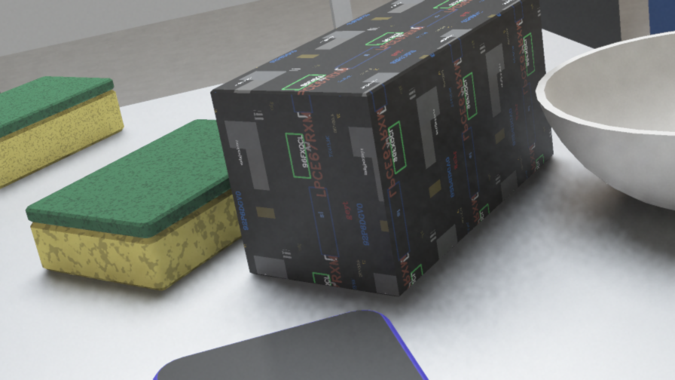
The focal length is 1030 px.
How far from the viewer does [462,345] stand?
0.307 metres

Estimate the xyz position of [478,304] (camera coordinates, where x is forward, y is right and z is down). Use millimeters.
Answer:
(328, 45, 37)

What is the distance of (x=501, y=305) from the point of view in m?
0.325

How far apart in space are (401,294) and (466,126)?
2.70 inches

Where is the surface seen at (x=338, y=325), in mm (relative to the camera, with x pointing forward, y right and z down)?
(314, 0, 41)

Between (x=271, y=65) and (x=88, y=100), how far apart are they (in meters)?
0.224

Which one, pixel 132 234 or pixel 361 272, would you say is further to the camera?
pixel 132 234

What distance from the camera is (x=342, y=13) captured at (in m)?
2.756

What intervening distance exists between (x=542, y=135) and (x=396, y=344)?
6.32 inches

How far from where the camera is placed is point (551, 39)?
613 millimetres

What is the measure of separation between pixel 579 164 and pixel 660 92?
1.76 inches

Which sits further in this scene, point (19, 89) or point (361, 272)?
point (19, 89)

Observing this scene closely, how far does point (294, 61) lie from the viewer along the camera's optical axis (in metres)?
0.369

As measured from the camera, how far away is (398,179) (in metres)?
0.335

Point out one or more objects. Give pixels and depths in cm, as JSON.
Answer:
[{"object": "box", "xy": [384, 140], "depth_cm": 32.6}, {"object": "sponge", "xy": [142, 213], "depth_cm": 37.5}]

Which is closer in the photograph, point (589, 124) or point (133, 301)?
point (589, 124)

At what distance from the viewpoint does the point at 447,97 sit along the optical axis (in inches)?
14.05

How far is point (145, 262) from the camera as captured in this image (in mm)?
372
